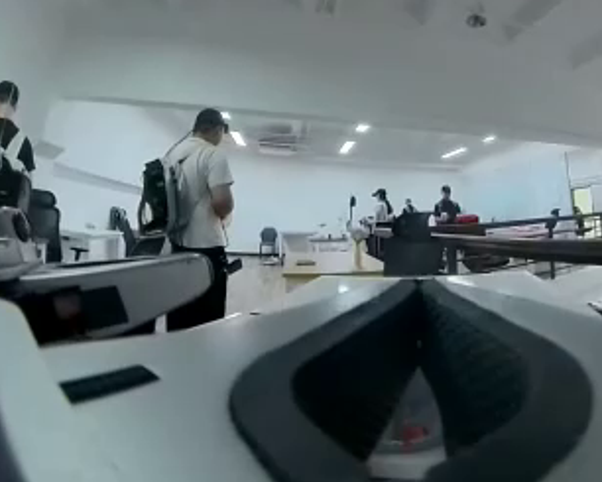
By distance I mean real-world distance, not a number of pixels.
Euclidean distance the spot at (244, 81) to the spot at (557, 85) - 4.50 metres.
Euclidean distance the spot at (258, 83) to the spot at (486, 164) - 4.61 metres.
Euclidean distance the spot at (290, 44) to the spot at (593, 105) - 4.95 metres.
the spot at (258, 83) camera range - 2.93 metres.
